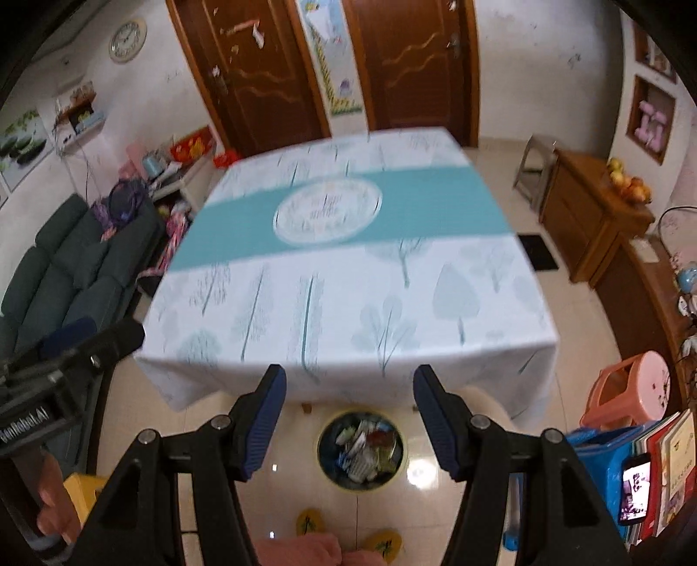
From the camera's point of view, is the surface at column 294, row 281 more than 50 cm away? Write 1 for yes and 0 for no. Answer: 0
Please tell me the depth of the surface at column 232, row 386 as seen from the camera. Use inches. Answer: around 15.6 in
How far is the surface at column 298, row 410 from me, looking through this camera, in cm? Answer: around 91.2 cm
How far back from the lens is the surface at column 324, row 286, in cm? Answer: around 36.0 cm
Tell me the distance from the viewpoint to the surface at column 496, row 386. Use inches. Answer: around 14.8 in
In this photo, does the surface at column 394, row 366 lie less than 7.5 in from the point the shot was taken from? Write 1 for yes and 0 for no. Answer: 0
